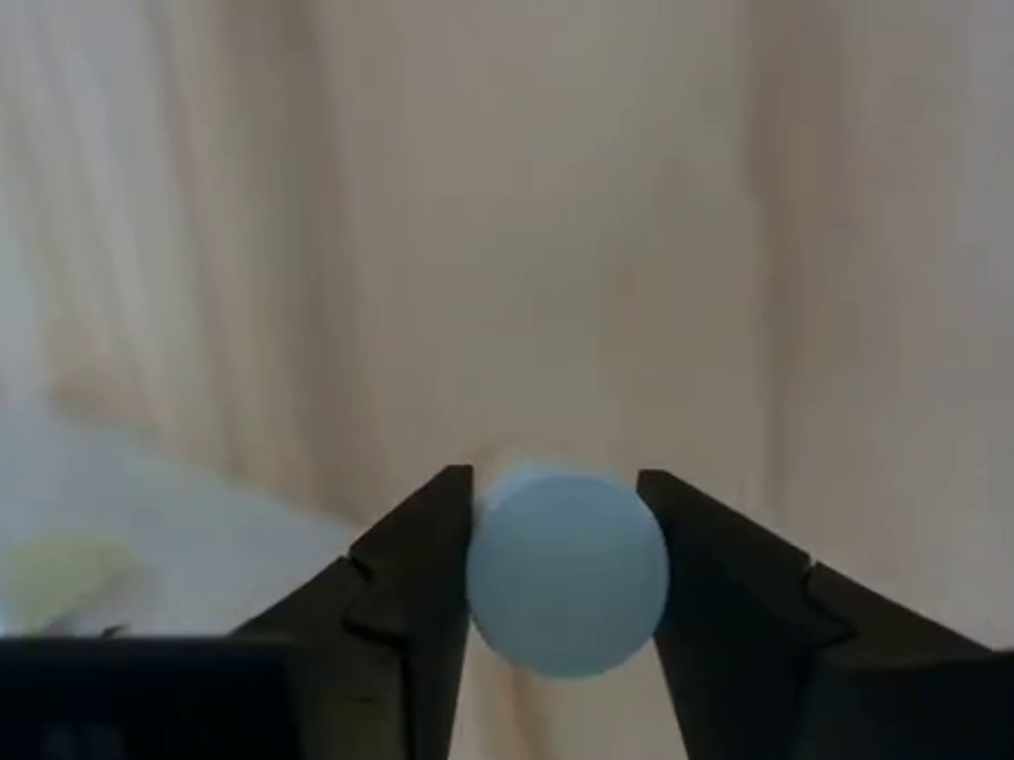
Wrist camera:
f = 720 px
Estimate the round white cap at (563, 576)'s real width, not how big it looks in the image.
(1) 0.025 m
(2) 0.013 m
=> (1)
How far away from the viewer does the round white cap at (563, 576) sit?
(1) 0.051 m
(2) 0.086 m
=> (2)
